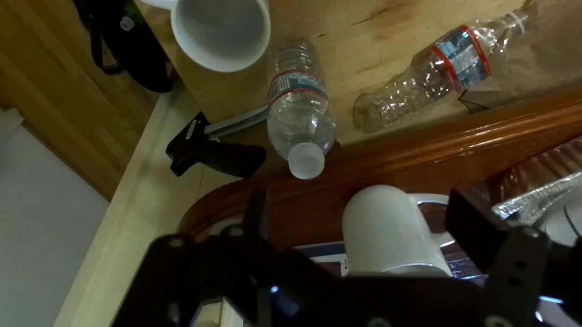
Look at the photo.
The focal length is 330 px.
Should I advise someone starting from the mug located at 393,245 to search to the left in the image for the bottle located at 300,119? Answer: yes
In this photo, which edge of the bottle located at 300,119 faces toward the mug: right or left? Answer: right
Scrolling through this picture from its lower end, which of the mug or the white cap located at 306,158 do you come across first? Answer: the mug
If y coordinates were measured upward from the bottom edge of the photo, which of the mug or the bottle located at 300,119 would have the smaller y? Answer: the mug
